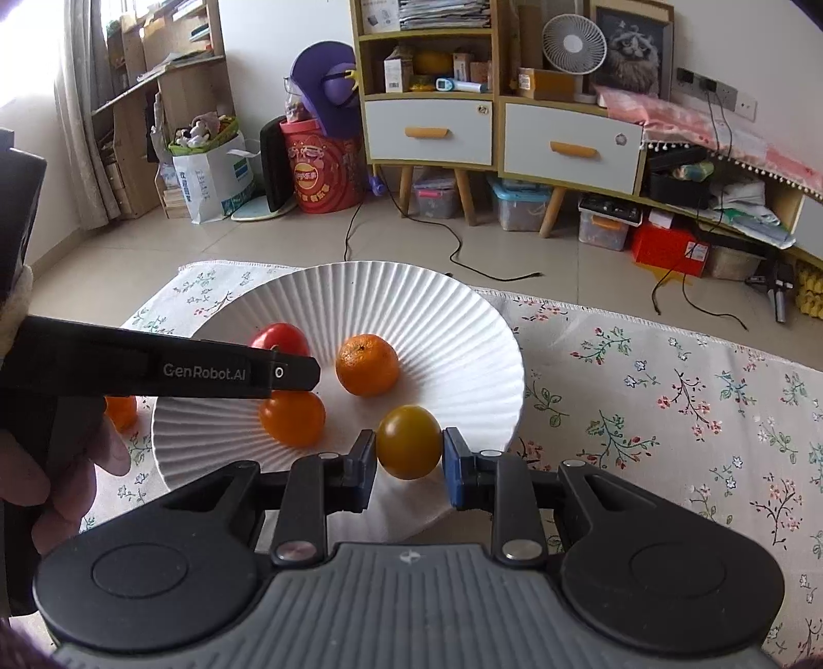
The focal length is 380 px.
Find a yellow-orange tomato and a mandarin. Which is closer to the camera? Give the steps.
Yellow-orange tomato: at (409, 442), depth ≈ 13.6 cm
Mandarin: at (367, 363), depth ≈ 21.3 cm
Comparison: 13.6 < 21.3
Closer: yellow-orange tomato
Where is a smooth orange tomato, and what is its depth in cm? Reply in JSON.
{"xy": [293, 424], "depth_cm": 19.2}
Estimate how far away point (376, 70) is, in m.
0.88
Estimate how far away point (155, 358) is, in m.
0.09
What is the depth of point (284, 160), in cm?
117.1
